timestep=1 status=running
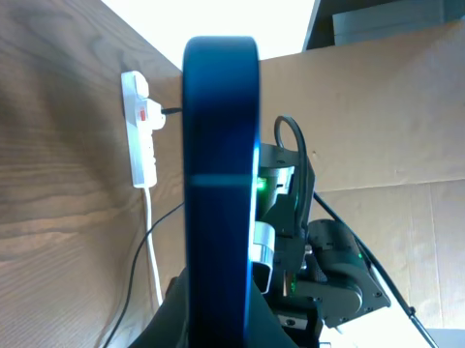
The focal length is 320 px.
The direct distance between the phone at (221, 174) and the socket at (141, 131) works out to 0.529 metres.
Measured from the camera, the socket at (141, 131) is 0.548 metres away.
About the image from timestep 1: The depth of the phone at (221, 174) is 0.049 metres.
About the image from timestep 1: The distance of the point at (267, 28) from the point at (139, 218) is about 0.546 metres.
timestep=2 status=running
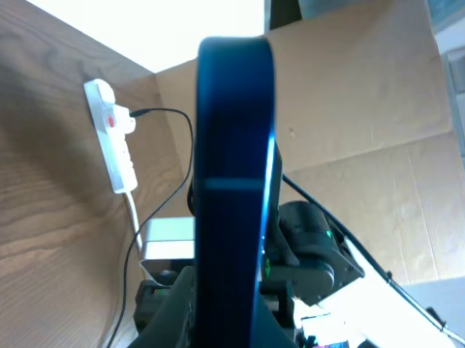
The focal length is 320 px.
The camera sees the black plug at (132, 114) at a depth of 0.581 metres.
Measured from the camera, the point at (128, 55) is 0.785 metres away.
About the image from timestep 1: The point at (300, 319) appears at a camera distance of 0.237 metres.
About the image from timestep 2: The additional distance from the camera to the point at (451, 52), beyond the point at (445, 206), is 2.133 metres.
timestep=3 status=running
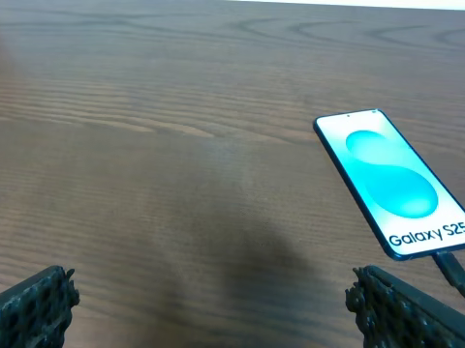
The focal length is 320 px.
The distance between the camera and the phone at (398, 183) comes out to 0.274 metres.
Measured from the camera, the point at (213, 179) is 0.278 metres away.
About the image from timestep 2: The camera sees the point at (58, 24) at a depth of 0.508 metres.
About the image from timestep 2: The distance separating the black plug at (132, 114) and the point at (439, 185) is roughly 0.859 metres.
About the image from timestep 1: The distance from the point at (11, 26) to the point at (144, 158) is 0.291 metres.
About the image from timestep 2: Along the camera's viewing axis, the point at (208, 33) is 0.833 metres out.
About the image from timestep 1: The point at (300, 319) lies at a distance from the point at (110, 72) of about 0.459 metres.
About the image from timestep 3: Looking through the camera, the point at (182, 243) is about 0.236 metres away.
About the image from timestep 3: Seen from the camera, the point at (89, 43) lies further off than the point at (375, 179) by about 0.158 metres.
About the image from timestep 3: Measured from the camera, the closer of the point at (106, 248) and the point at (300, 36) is the point at (106, 248).
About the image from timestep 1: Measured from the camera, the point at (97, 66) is 0.466 metres away.
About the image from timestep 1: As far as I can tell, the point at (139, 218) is 0.562 metres from the camera.
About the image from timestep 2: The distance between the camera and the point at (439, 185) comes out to 0.929 metres.
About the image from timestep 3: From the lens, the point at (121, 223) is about 0.244 metres away.
